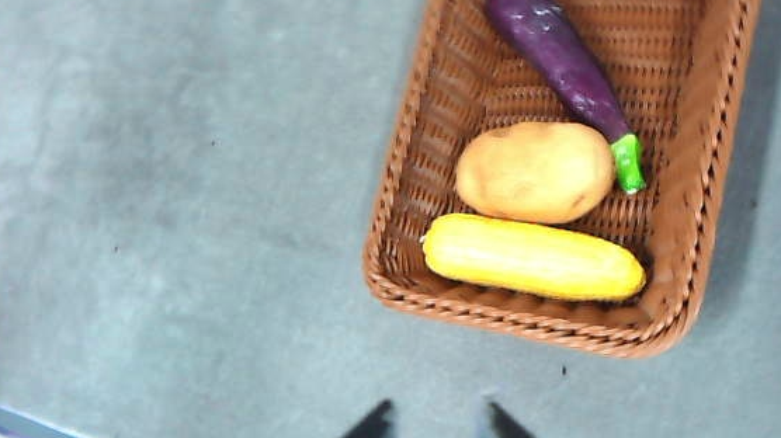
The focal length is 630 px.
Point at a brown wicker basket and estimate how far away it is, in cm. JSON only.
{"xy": [667, 21], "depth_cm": 40.5}
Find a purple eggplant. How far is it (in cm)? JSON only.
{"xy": [521, 11], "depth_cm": 38.9}
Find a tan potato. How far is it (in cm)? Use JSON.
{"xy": [530, 171], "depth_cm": 34.9}
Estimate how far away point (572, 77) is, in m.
0.37
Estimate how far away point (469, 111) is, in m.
0.42
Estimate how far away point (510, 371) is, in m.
0.40
